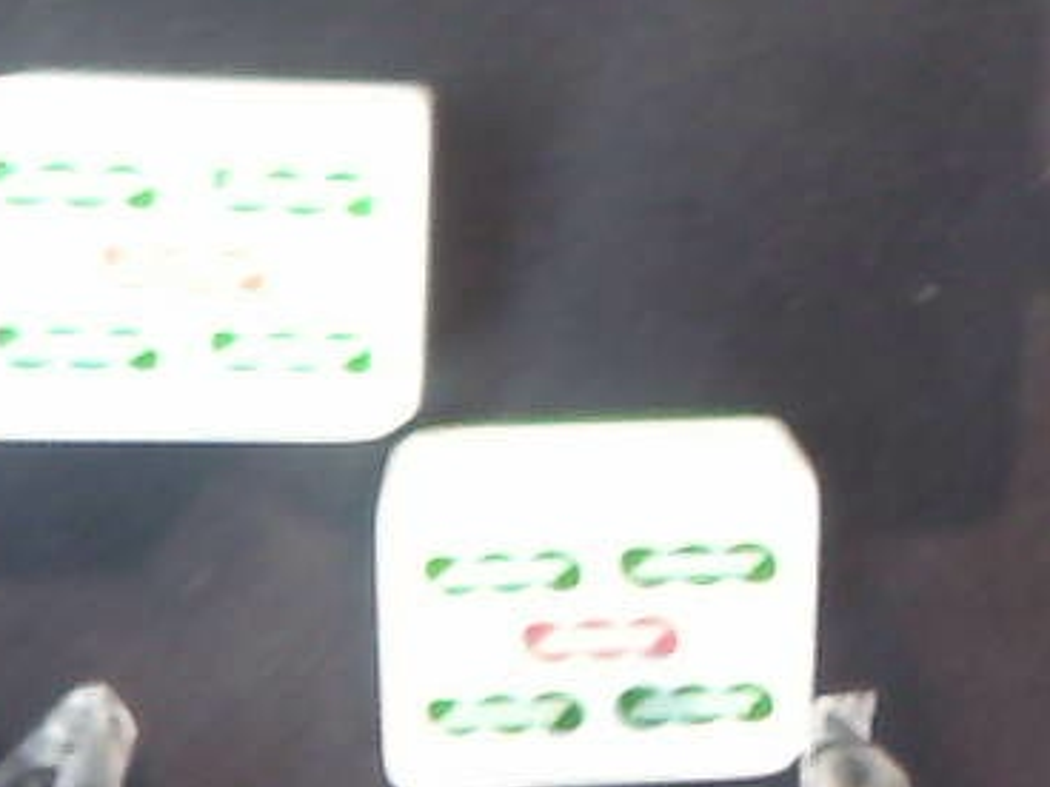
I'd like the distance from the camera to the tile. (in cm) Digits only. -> 13.3
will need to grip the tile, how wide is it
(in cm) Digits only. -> 4.6
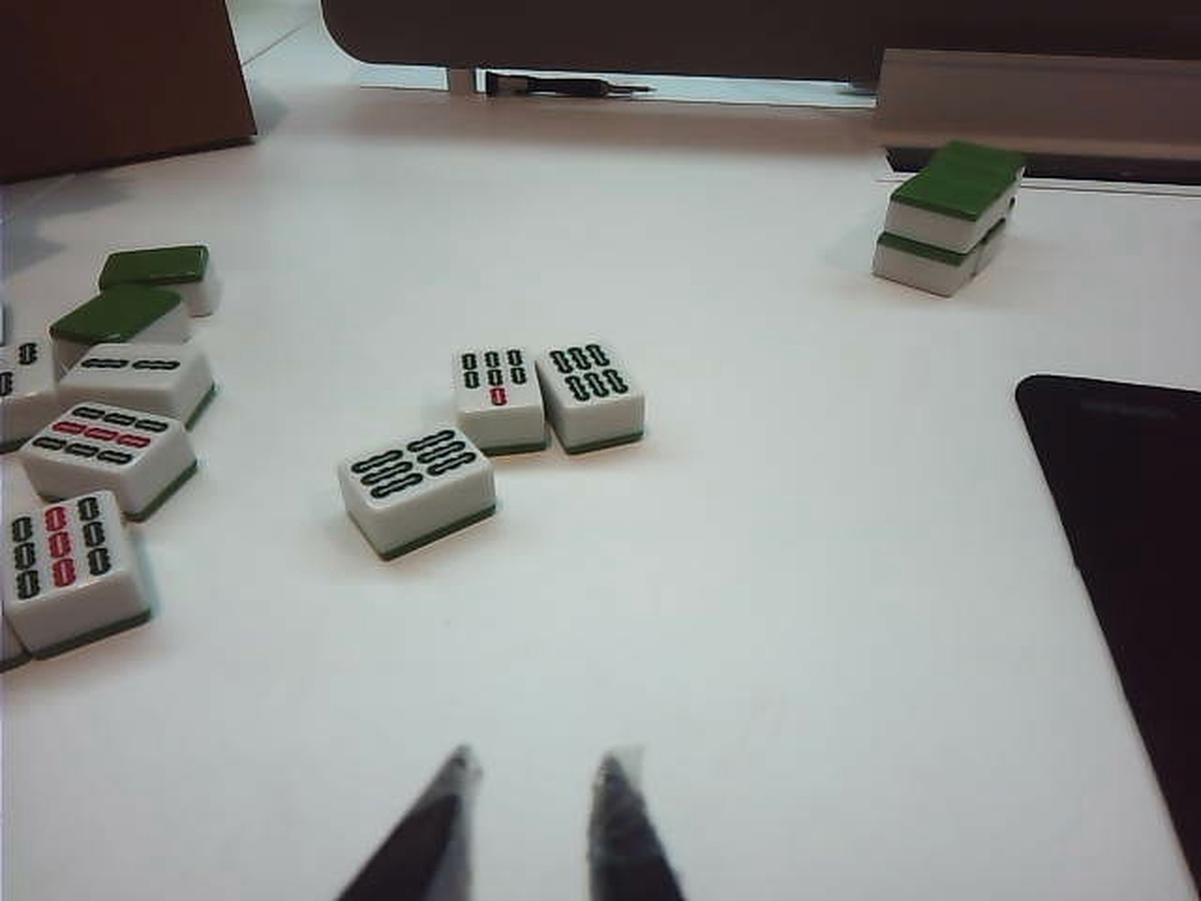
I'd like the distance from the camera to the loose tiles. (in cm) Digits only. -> 32.0
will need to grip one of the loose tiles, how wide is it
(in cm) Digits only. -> 3.1
